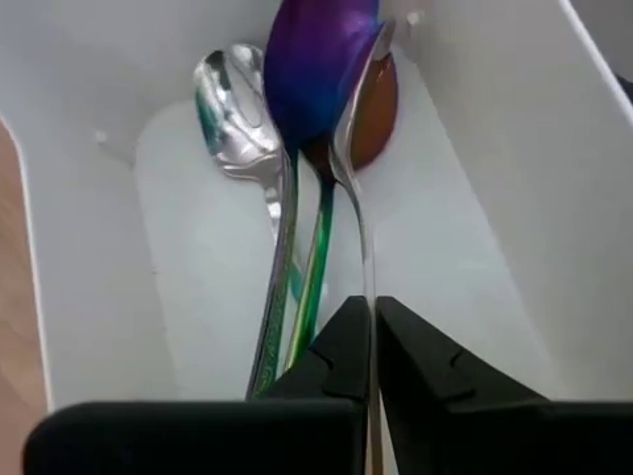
Who's farther from the camera here, pixel <422, 100> or pixel <326, 31>?
(A) pixel <326, 31>
(B) pixel <422, 100>
(B) pixel <422, 100>
Give me the depth of pixel <234, 156>.
(A) 11 cm
(B) 17 cm
(C) 26 cm
(B) 17 cm
Camera-to-pixel <21, 397> range?
(A) 5 cm
(B) 17 cm
(C) 9 cm
(B) 17 cm
What depth does the camera see pixel <280, 197> at?
(A) 51 cm
(B) 16 cm
(C) 29 cm
(B) 16 cm
i need the depth for pixel <388, 269>
(A) 15 cm
(B) 27 cm
(C) 9 cm
(A) 15 cm
distance camera pixel <381, 321>
(A) 15 cm
(B) 9 cm
(C) 5 cm
(B) 9 cm
